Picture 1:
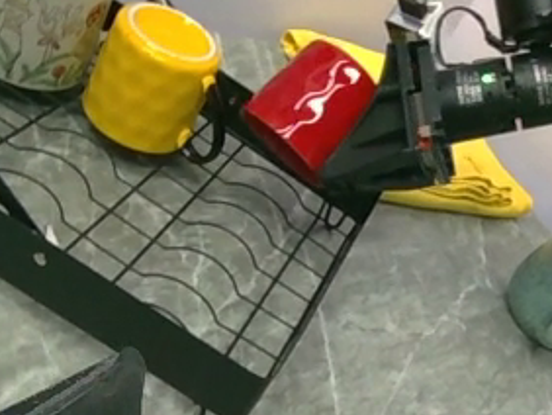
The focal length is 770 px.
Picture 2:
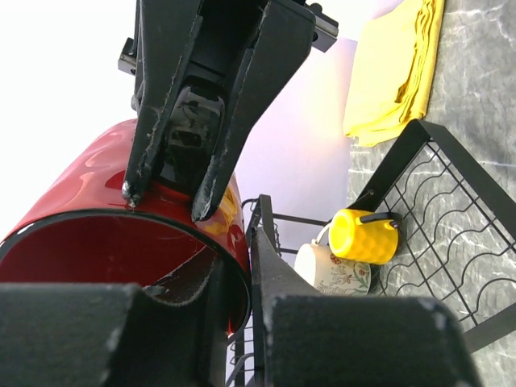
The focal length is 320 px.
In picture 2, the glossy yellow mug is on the right.
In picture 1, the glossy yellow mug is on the left.
